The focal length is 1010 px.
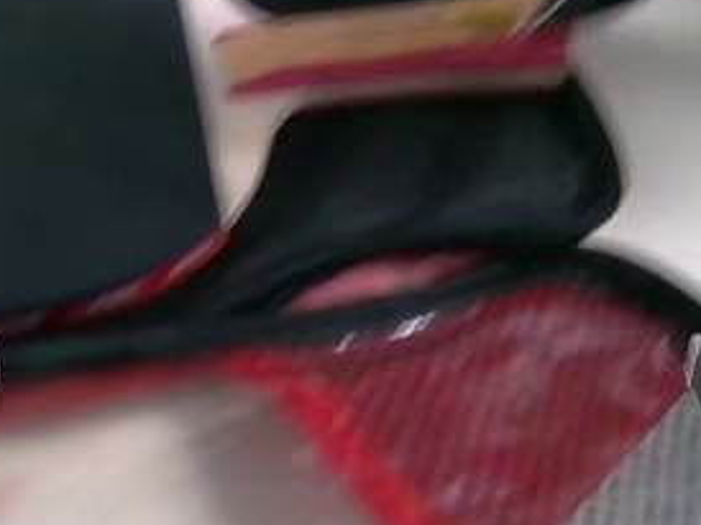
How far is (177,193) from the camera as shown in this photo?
25.2cm

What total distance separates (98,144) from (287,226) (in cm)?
5.5

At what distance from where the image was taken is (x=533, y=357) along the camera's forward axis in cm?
24.3

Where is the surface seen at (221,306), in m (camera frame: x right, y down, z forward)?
(-0.030, 0.010, 0.236)

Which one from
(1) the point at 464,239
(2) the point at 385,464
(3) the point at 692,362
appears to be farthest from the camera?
(1) the point at 464,239

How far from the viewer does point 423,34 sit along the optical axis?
284 mm

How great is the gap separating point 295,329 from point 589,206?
88mm

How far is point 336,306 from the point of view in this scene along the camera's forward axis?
9.44 inches

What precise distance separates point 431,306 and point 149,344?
0.223 feet

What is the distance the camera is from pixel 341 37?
281mm

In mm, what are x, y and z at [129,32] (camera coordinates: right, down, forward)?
(-63, -66, 287)

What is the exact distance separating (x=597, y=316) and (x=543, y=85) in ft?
0.24

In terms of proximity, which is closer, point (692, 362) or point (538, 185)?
point (692, 362)

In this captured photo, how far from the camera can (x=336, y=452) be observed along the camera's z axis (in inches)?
8.29

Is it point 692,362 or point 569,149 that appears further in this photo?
point 569,149

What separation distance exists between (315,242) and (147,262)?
0.04 metres

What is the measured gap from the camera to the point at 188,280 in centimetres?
23.9

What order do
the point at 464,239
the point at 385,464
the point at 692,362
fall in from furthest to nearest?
the point at 464,239, the point at 385,464, the point at 692,362

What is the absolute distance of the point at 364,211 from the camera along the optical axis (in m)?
0.26

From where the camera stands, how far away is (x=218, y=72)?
27.8cm

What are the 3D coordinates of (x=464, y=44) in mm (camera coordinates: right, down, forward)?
(31, -60, 284)
